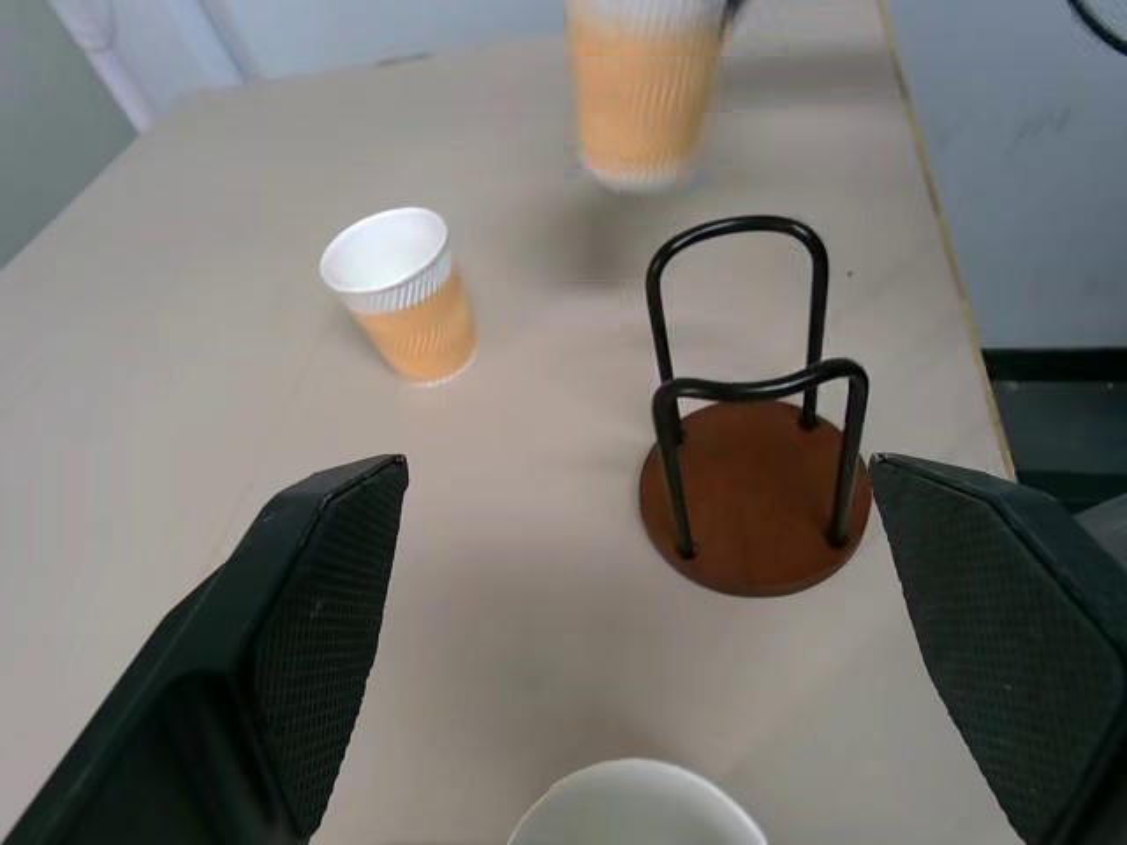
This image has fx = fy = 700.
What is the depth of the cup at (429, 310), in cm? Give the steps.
Real size ≈ 10.0 cm
Endpoints: (360, 220), (468, 361)
Size in pixels = √((468 − 360)² + (361 − 220)²) = 178 px
Distance from the camera = focal length × real size / size in pixels = 700 × 10.0 / 178 = 39.3 cm
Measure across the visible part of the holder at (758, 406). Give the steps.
Real size ≈ 7.1 cm
Endpoints: (652, 406), (865, 406)
Size in pixels = 865 − 652 = 213 px
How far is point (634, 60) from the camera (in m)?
0.252
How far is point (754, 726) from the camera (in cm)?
26.5
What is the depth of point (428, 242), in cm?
38.1
